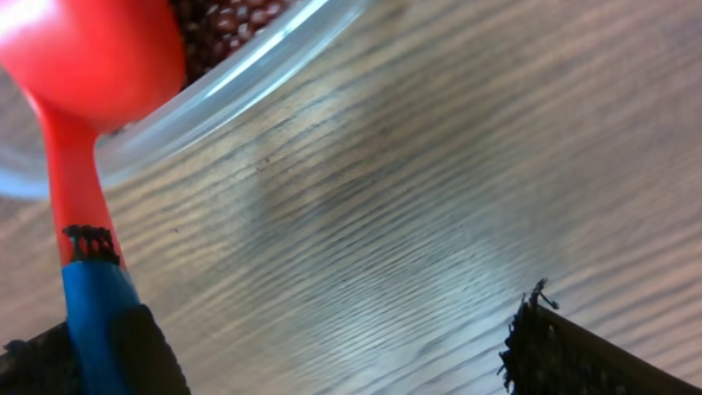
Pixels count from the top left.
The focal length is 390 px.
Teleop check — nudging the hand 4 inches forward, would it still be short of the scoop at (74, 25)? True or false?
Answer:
false
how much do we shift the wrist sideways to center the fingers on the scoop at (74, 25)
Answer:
7.7 centimetres left
